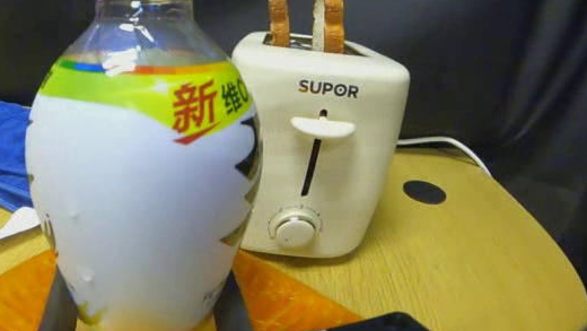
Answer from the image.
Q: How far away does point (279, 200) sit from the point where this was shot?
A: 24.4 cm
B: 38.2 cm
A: A
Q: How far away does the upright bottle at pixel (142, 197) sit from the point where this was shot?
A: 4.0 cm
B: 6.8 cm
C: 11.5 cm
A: B
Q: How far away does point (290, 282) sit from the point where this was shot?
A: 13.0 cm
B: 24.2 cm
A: A
